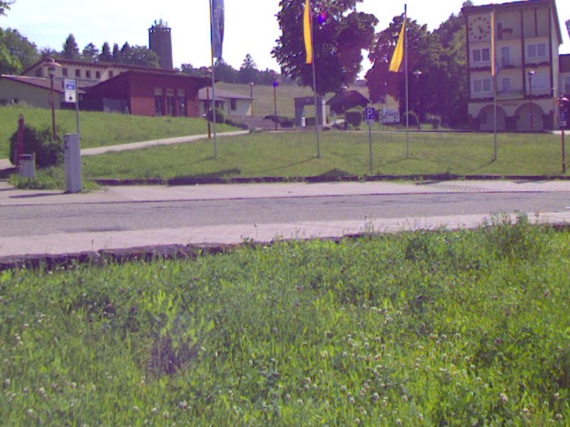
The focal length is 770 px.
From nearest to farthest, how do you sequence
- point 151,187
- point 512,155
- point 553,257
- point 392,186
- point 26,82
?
point 553,257, point 151,187, point 392,186, point 512,155, point 26,82

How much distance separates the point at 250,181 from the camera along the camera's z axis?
91.6 feet

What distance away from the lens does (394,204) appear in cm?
1996

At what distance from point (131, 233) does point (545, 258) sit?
6.42 m

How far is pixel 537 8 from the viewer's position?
76456mm

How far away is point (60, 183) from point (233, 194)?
4959mm

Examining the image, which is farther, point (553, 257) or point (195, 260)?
point (553, 257)

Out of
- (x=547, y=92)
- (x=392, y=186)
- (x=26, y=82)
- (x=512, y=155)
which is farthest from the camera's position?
(x=547, y=92)

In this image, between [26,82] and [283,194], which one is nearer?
[283,194]

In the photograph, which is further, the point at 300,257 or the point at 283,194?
the point at 283,194

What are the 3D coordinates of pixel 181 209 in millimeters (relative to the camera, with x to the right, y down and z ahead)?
(-2336, -94, 17244)

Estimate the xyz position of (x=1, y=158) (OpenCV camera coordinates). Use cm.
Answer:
(-1111, -206, 2921)

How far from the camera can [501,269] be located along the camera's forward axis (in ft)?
22.5

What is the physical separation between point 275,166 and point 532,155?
50.2ft

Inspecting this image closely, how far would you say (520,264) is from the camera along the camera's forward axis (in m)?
7.24

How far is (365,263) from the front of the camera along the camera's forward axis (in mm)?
6618

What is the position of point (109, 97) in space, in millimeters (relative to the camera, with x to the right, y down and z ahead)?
(-17009, -10791, 72744)

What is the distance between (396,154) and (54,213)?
22849 mm

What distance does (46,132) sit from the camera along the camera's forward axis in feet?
80.0

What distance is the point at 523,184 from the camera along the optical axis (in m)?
29.9

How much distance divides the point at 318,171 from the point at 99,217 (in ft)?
54.5

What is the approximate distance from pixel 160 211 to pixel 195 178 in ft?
34.7

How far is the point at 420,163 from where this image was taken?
35374mm
